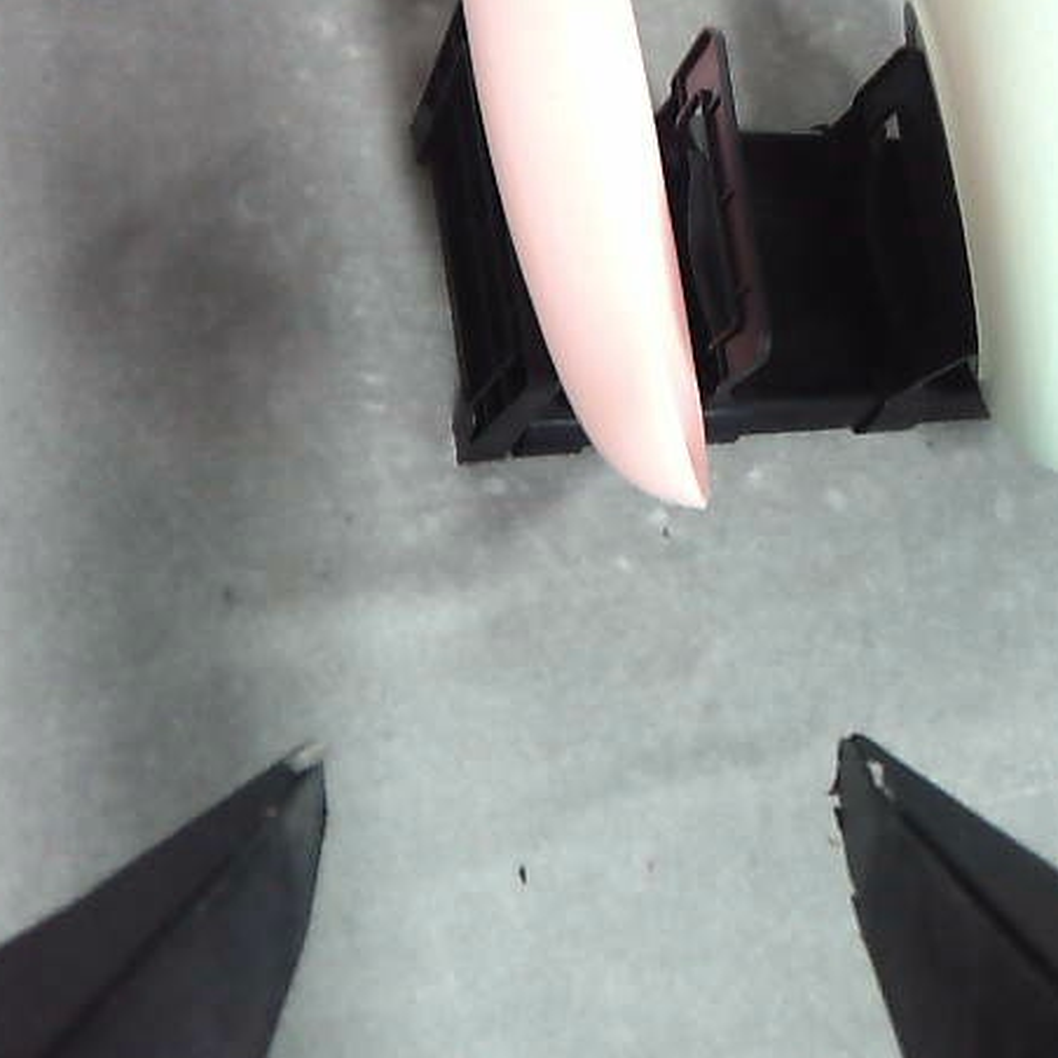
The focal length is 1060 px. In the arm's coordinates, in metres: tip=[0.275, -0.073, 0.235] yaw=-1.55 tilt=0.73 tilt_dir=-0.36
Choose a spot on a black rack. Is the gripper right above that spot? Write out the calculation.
Black rack: at (818, 237)
Spot straight below the gripper: (361, 829)
Gap right in the picture ≈ 0.158 m
Gap up in the picture ≈ 0.219 m
Picture right, in the arm's axes = (cos(yaw), sin(yaw)) = (cos(-1.55), sin(-1.55)) = (0.021, -1.000)
Picture up, in the arm's axes = (-sin(yaw), cos(yaw)) = (1.000, 0.021)
Move = gap right * picture right + gap up * picture up = 0.158 * (0.021, -1.000) + 0.219 * (1.000, 0.021) = (0.222, -0.153) m
Target = tip + move = (0.275, -0.073) + (0.222, -0.153) = (0.497, -0.226) m
Length of the move = sqrt(0.222^2 + (-0.153)^2) = 0.270 m
Lined up (within 0.02 m)? 0.270 >= 0.02, so no
